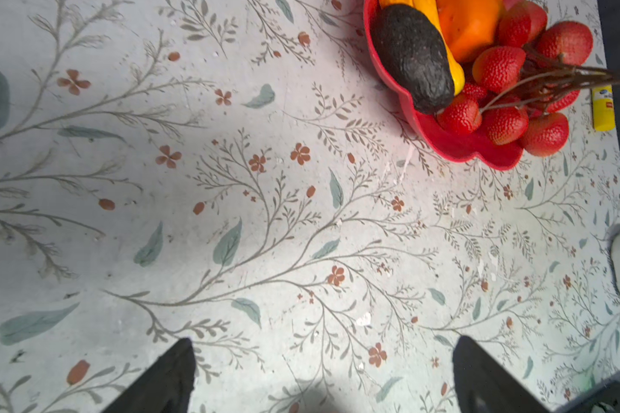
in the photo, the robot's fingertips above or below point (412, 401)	above
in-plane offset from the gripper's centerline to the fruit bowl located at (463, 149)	right 0.130 m, then up 0.001 m
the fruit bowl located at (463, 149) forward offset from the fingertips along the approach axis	0.184 m
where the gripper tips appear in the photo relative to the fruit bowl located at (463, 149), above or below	below
